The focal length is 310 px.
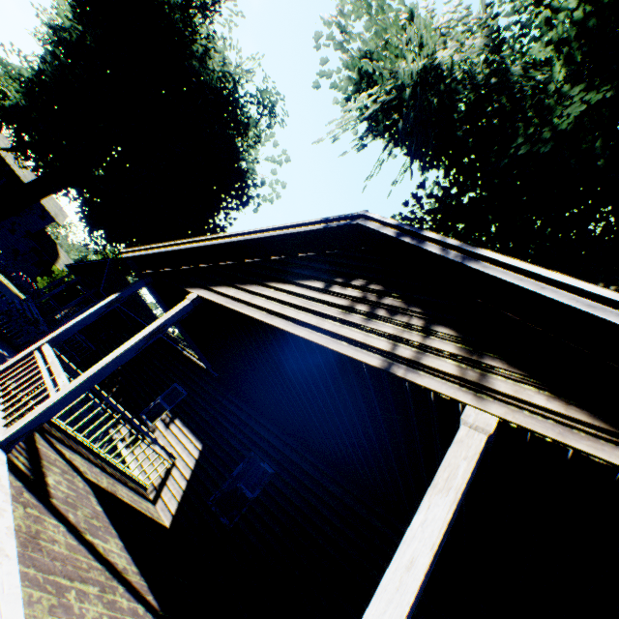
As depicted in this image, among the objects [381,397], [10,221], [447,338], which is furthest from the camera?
[10,221]

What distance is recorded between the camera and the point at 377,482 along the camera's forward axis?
5840 mm

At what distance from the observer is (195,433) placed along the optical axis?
9.75 meters

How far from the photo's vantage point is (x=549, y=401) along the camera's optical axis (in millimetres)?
2439

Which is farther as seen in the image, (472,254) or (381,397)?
(381,397)

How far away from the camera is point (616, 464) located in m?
2.02

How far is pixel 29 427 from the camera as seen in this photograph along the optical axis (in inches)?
174

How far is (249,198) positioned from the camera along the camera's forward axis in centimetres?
3097

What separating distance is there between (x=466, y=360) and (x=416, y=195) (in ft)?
19.8

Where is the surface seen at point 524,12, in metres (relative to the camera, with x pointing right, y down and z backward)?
(5.94, -8.21, -8.54)

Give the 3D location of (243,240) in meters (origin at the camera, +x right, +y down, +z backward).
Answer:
(-1.26, -1.31, -5.86)

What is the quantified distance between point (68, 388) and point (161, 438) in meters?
6.19

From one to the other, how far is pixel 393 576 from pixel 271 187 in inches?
1339

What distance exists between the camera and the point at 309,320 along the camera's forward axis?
4180mm

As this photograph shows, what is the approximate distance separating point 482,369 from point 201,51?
1293 inches

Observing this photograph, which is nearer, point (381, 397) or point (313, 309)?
point (381, 397)

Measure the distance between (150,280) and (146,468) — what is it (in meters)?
5.89

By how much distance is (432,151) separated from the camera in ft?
24.6

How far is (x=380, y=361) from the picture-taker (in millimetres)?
3270

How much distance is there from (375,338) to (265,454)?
252 inches

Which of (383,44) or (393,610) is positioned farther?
(383,44)

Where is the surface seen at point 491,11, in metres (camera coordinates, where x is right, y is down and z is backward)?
(5.02, -8.22, -8.52)

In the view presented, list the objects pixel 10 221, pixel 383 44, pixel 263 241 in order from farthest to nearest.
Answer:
1. pixel 10 221
2. pixel 383 44
3. pixel 263 241
